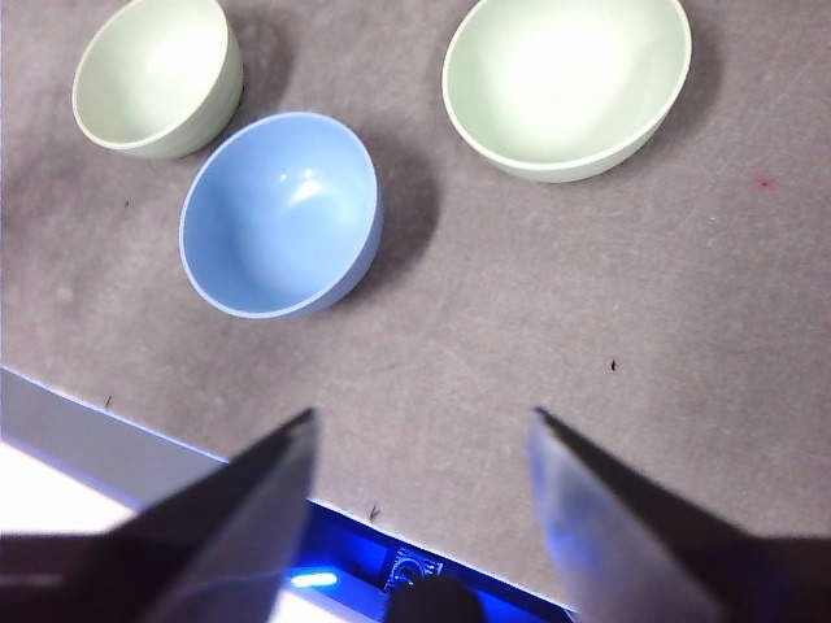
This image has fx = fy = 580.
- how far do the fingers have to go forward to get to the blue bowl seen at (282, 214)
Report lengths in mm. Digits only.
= 305
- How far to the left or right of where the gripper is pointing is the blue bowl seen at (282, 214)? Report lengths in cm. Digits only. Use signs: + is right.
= -10.3
